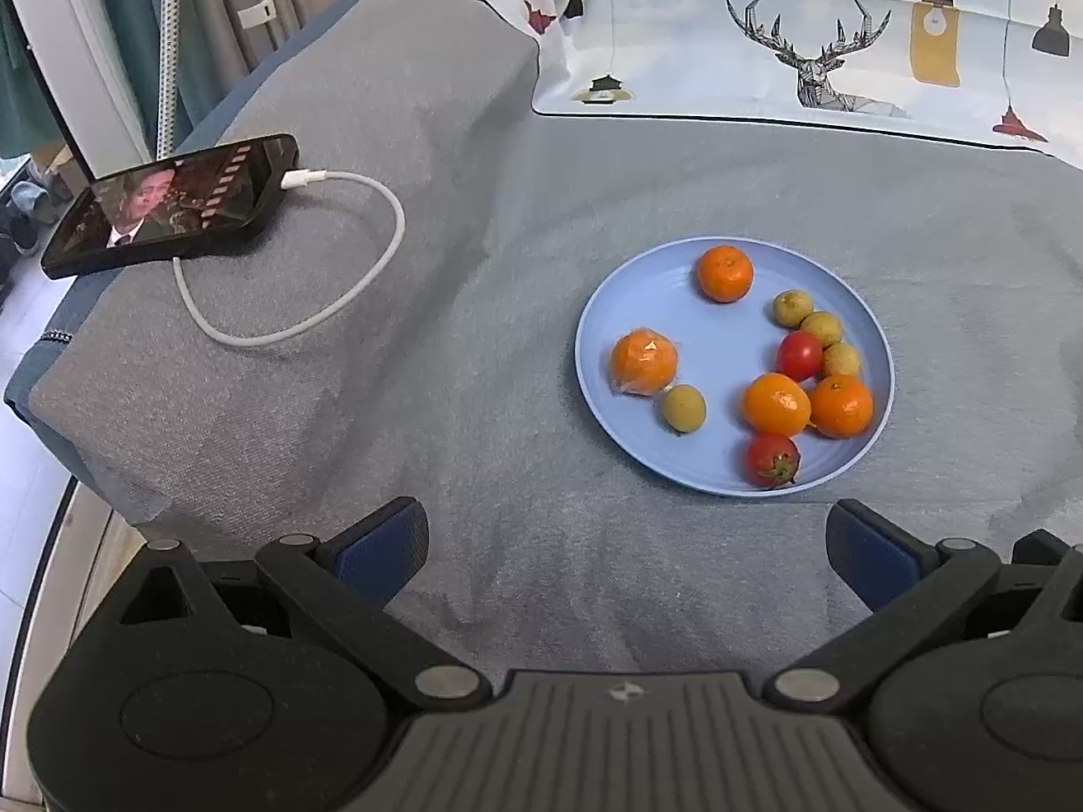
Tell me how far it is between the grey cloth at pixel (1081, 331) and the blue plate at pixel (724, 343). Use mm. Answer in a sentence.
It's about 304mm.

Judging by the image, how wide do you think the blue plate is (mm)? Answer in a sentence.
I'd estimate 197mm.

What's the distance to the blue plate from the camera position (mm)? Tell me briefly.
396mm, roughly.

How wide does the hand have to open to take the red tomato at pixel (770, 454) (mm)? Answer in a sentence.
I'd put it at 29mm.

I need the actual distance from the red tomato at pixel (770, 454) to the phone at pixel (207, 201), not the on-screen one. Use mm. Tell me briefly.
About 317mm.

